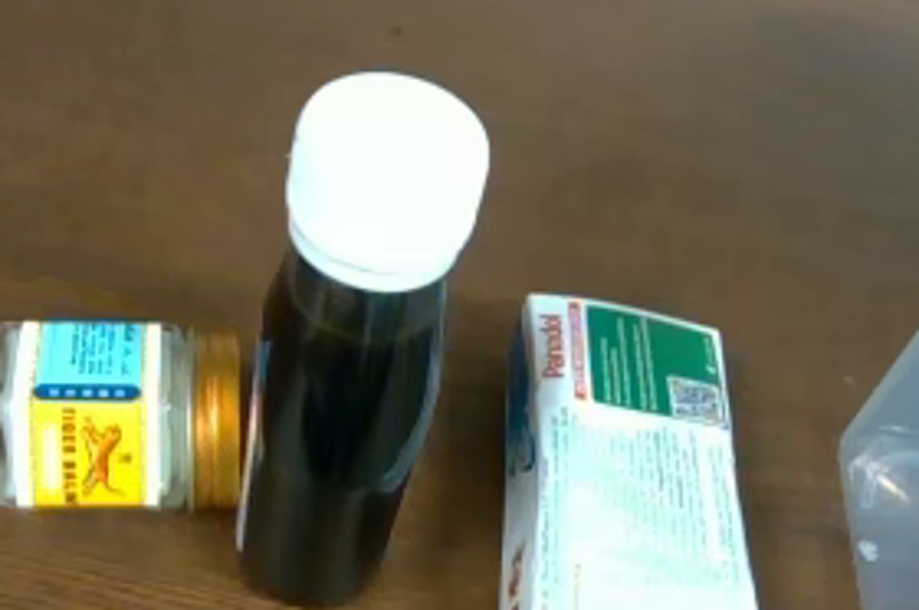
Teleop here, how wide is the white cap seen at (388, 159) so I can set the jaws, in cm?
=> 3.0
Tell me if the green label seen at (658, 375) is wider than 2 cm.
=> Yes
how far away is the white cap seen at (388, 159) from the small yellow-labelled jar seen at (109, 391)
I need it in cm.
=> 8.2
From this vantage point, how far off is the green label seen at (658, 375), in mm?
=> 256
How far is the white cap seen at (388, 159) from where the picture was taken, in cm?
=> 16.0
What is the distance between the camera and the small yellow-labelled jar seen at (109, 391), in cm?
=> 21.1
